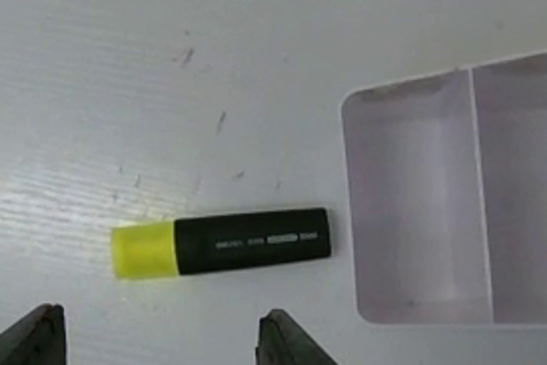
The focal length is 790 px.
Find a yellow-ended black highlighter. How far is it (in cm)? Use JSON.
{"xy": [240, 240], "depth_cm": 37.1}
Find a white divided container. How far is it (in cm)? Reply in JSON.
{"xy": [506, 204], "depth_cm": 35.6}
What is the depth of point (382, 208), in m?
0.365
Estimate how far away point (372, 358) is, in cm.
37.0
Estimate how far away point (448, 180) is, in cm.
35.8
